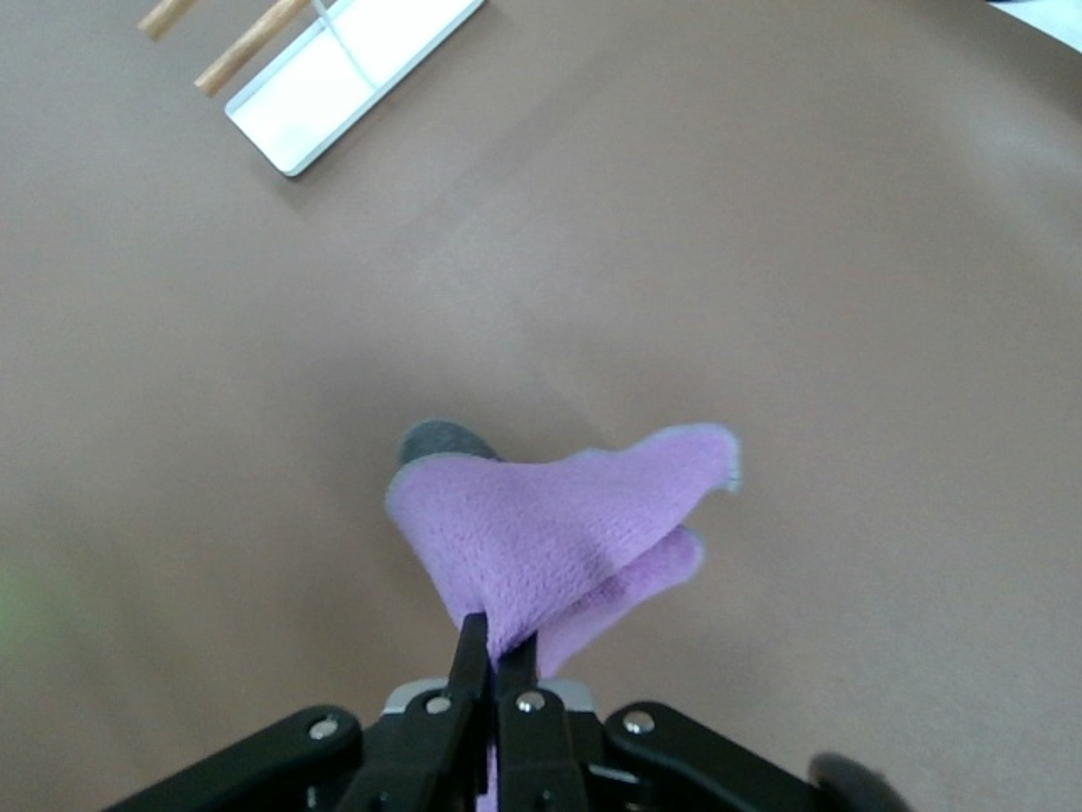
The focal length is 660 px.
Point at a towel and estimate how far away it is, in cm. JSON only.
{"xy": [558, 525], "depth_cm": 16.7}
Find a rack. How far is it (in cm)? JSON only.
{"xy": [349, 76], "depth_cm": 57.4}
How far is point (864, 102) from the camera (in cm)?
48.5
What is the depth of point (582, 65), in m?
0.538
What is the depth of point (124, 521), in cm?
52.1
